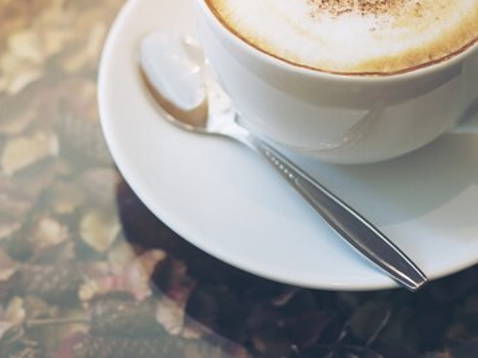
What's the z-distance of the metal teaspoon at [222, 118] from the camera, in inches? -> about 14.5 in
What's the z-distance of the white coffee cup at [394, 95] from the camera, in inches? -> about 12.4 in
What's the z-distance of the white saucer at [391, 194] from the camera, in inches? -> about 13.7 in
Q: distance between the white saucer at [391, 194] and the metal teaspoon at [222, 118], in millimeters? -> about 59 mm
